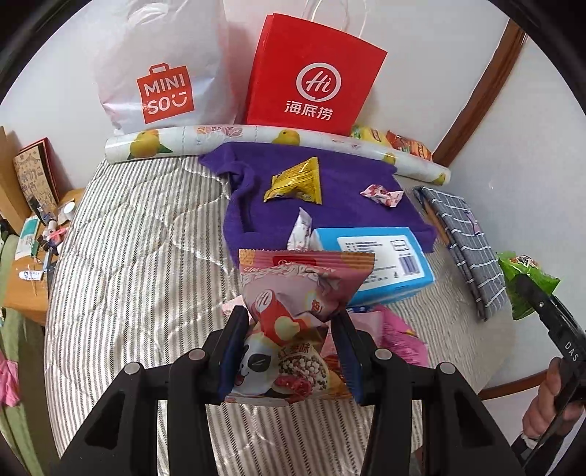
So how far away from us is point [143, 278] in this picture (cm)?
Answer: 21.4 centimetres or so.
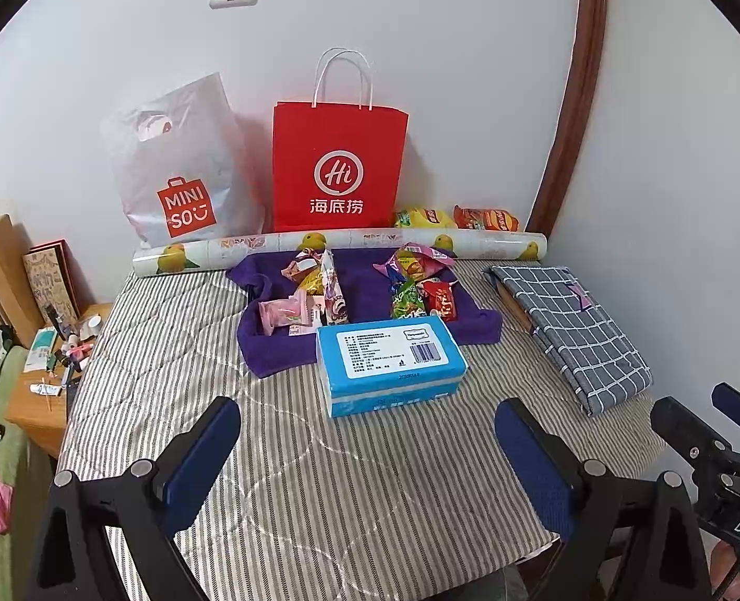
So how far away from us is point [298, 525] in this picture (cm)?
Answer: 23.2 centimetres or so.
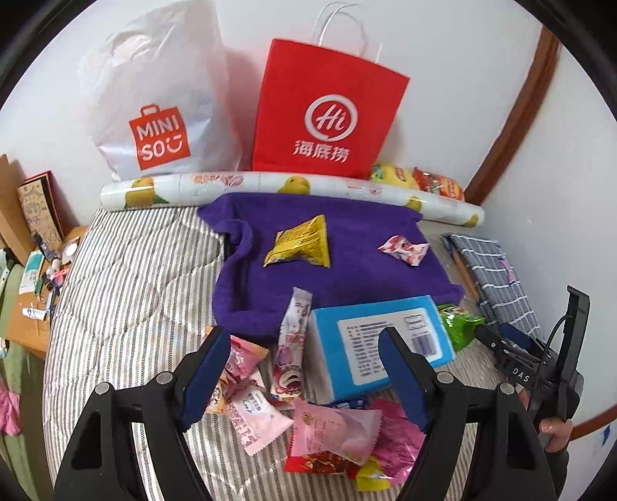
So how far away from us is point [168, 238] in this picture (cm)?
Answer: 29.8 centimetres or so.
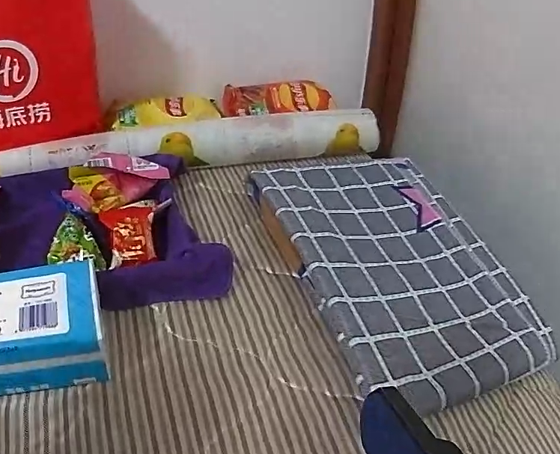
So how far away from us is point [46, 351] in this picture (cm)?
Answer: 28.6 centimetres or so.
